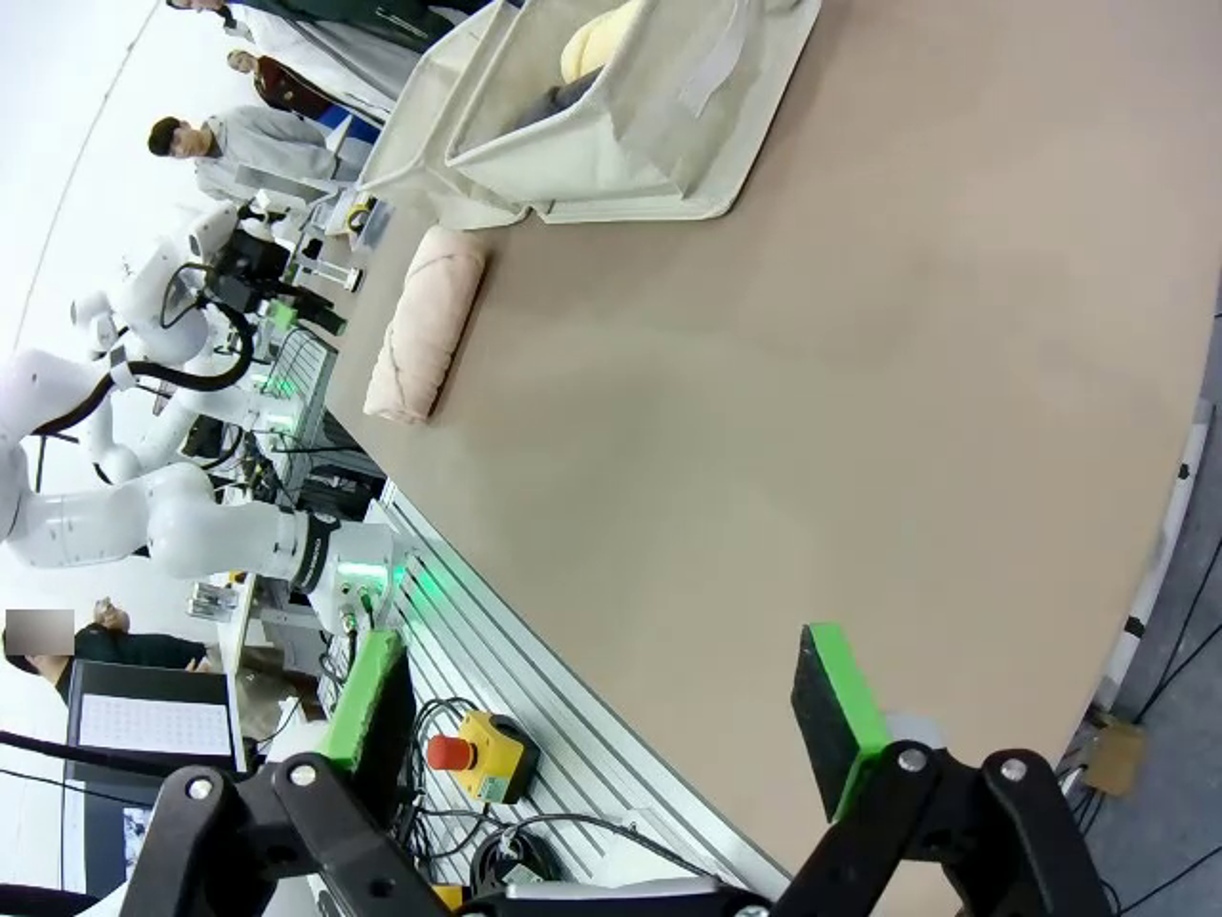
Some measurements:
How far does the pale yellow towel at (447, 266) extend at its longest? About 20.8 centimeters.
